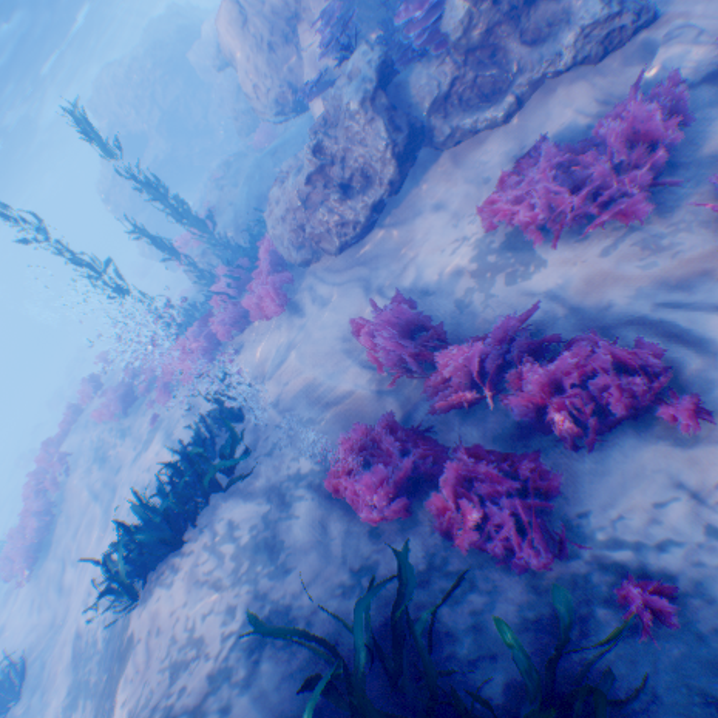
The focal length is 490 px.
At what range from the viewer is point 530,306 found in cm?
609

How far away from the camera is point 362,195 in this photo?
29.0ft

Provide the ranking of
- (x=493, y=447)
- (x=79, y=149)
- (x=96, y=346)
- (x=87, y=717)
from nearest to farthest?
1. (x=493, y=447)
2. (x=87, y=717)
3. (x=96, y=346)
4. (x=79, y=149)

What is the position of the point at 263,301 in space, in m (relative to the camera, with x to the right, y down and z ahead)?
(-2.06, -1.23, 10.26)

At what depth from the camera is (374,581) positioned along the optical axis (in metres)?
4.81

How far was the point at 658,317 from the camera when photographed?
5.11 m

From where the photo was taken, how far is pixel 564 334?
5.67 meters

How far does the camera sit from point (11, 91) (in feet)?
78.8

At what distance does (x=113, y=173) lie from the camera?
27207 mm

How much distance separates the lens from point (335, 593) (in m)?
4.88

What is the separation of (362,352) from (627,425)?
3.82m

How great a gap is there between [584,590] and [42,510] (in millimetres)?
16397

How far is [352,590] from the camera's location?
4.83 meters

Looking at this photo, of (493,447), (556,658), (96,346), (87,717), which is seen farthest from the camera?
(96,346)

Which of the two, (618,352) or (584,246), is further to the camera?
(584,246)

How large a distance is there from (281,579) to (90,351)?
1713 inches

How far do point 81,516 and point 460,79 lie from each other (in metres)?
14.5

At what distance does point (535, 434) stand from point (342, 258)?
5627mm

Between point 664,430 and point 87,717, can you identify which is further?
point 87,717

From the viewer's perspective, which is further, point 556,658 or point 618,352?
point 618,352

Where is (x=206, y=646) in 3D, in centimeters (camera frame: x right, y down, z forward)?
(-161, 297, 519)

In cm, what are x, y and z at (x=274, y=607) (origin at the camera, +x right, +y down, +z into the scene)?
(-88, 250, 509)

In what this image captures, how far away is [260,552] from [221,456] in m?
1.56
